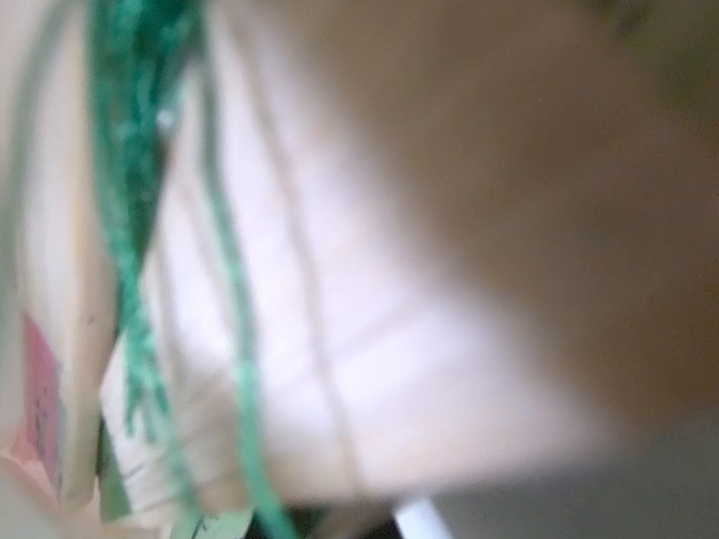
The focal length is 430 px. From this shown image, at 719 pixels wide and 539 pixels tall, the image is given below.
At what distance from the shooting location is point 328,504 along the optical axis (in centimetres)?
7.1

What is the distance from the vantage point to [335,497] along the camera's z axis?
2.75 inches

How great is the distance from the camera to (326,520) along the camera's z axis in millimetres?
72

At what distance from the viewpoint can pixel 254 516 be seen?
3.11 inches
